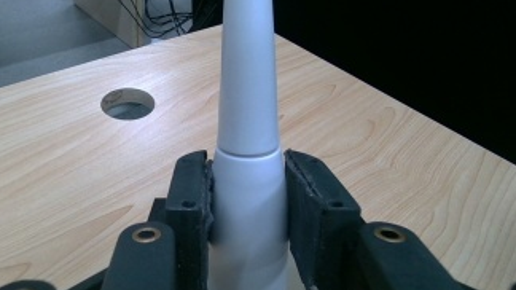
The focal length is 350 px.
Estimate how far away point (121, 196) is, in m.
0.25
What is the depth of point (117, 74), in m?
0.36
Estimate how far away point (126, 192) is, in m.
0.25
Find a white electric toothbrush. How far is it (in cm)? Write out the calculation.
Pixel: (249, 239)
Edges: (214, 160), (281, 160)
Size in the image = 281 - 214 = 67 px
True size ≈ 1.8 cm
Depth = focal length × true size / size in the image = 350 × 1.8 / 67 = 9.4 cm
